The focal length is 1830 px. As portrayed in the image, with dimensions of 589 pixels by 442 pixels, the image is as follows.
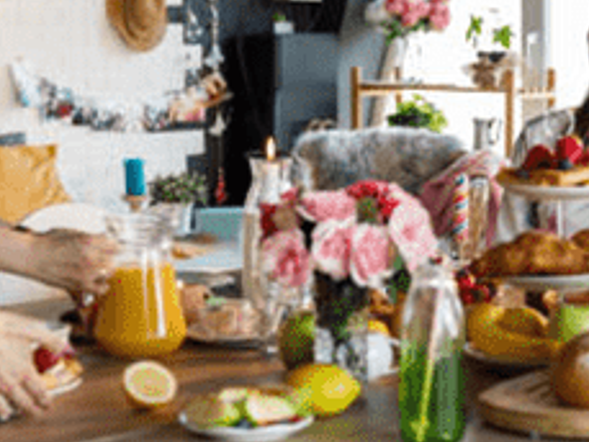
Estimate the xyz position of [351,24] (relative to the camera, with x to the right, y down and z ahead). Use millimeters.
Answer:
(243, -844, 7819)

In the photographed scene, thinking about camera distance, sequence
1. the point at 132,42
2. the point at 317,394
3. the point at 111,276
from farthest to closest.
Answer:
the point at 132,42 → the point at 111,276 → the point at 317,394

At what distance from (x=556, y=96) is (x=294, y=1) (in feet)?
3.98

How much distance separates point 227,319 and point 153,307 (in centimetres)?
15

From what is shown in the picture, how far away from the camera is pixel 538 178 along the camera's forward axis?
8.50ft

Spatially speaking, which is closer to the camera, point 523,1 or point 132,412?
point 132,412

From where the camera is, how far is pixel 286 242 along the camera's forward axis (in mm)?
2153

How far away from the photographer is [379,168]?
6234mm

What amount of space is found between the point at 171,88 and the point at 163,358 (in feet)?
16.6

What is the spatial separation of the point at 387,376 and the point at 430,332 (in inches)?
15.2

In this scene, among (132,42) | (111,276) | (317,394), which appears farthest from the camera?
(132,42)

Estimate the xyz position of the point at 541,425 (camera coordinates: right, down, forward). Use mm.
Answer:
(254, 210, 1870)

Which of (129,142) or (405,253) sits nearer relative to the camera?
(405,253)

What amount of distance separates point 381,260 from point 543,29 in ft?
18.4

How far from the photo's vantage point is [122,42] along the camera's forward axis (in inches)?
282

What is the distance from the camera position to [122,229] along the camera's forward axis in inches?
91.4

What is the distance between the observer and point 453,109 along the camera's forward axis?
8003mm

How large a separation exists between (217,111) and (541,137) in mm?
3829

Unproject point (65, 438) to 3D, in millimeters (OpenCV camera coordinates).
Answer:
(-239, 227, 1922)

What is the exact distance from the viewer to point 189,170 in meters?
7.48

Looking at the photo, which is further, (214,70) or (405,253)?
(214,70)

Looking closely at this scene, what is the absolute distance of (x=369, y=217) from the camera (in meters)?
2.14

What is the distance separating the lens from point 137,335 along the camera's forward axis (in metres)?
2.35
